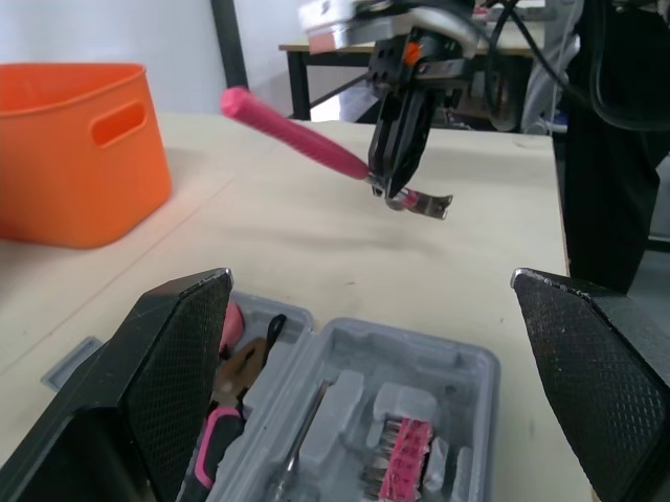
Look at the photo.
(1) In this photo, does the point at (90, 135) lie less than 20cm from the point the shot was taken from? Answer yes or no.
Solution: no
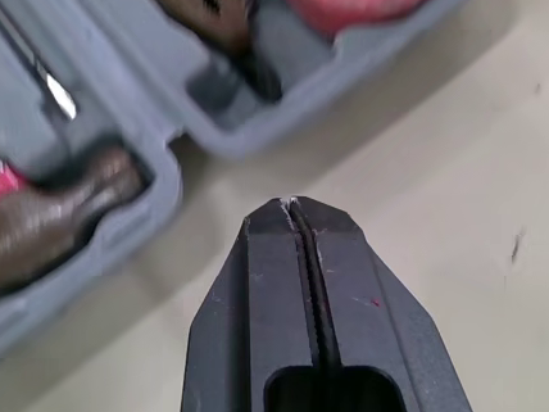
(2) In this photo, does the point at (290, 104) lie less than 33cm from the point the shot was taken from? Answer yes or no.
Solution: yes
